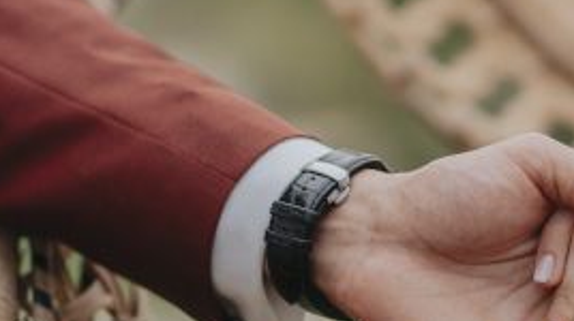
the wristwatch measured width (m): 0.02
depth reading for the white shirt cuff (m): 1.28
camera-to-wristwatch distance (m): 1.27
